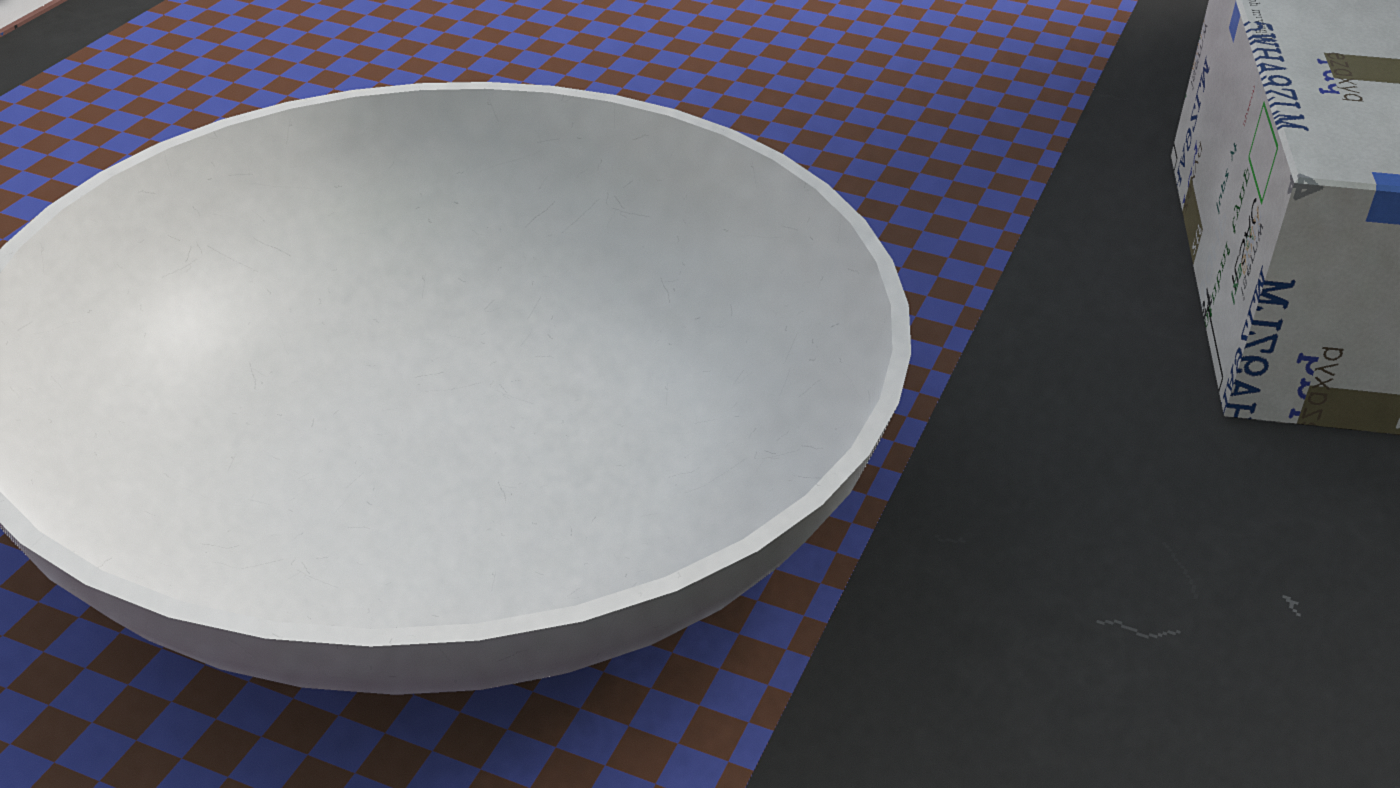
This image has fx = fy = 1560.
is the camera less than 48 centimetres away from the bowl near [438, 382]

yes

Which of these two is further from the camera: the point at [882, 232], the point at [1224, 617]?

the point at [882, 232]

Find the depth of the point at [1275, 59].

about 31.0 centimetres

